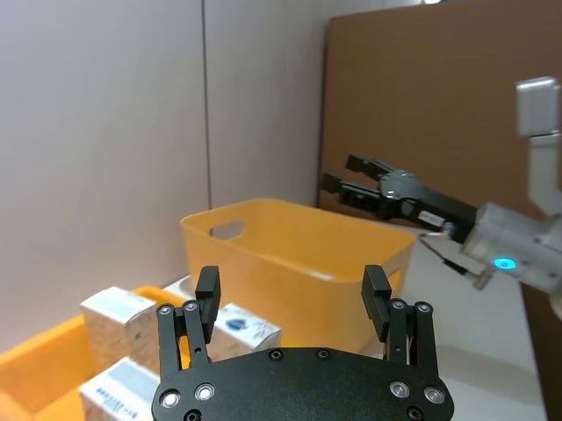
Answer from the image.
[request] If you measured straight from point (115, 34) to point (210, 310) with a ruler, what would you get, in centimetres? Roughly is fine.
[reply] About 40cm.
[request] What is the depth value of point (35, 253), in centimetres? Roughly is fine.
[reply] Maybe 38cm.
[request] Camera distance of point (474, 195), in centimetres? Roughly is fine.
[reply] Roughly 75cm.
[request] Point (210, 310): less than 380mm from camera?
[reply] yep
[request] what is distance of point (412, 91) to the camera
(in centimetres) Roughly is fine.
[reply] Maybe 76cm.
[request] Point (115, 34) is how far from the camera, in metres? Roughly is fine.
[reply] It's about 0.42m away.
